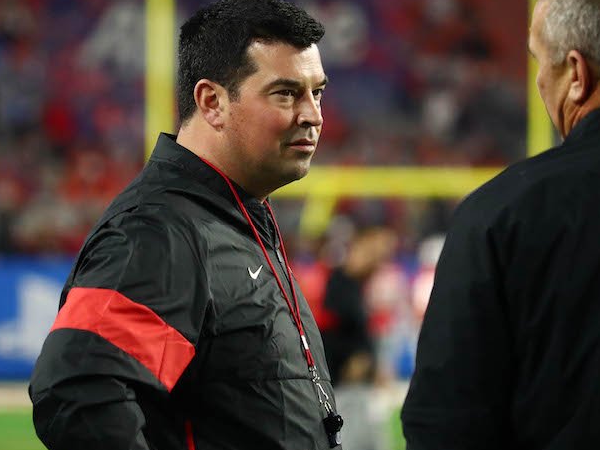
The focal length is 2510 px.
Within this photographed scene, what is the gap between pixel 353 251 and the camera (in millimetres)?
15660

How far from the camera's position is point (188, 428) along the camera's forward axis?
186 inches

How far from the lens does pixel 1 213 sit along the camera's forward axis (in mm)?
28552

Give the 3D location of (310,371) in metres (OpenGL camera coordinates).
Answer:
(0.02, -0.30, -5.14)

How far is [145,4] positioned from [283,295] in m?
28.4

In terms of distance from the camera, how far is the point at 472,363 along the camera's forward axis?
3.56 meters

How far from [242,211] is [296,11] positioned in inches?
17.5

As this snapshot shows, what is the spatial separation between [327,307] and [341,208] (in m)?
14.2

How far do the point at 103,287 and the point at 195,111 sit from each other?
2.93ft

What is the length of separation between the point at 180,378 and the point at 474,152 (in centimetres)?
2638

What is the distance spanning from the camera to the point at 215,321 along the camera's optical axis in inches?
189

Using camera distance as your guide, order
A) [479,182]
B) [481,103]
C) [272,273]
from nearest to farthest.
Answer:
1. [272,273]
2. [479,182]
3. [481,103]

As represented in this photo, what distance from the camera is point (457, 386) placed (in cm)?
357

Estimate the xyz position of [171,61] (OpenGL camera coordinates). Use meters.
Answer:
(-1.35, 1.72, -26.33)

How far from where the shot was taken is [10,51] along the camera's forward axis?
3267 centimetres

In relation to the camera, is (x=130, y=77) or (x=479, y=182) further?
(x=130, y=77)

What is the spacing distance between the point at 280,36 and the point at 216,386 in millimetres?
869

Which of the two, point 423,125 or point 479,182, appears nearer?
point 479,182

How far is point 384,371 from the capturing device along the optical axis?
19692mm

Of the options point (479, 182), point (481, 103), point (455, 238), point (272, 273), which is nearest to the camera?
point (455, 238)

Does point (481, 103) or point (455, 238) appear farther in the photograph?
point (481, 103)

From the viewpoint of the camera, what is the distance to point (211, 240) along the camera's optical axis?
4.93 meters

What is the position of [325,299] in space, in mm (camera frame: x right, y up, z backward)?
(157, -454, -15194)
